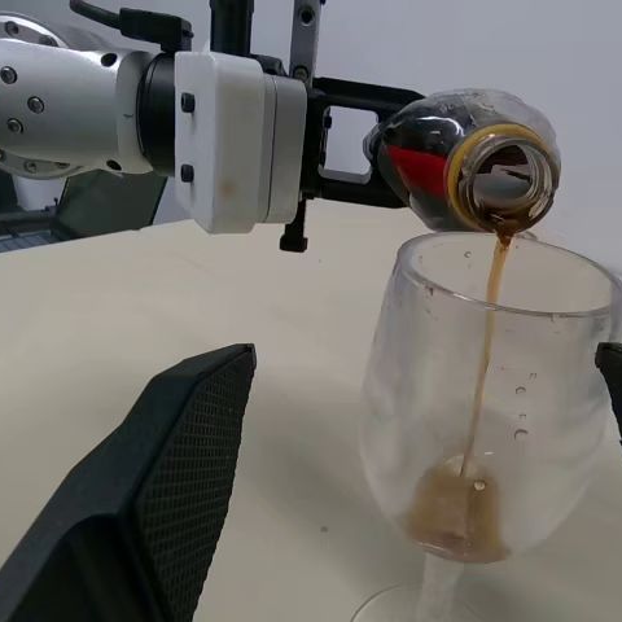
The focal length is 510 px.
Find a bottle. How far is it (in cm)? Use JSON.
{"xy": [468, 158], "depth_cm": 13.5}
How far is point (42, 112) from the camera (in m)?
0.18
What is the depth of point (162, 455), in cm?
6.2
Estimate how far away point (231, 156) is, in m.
0.14
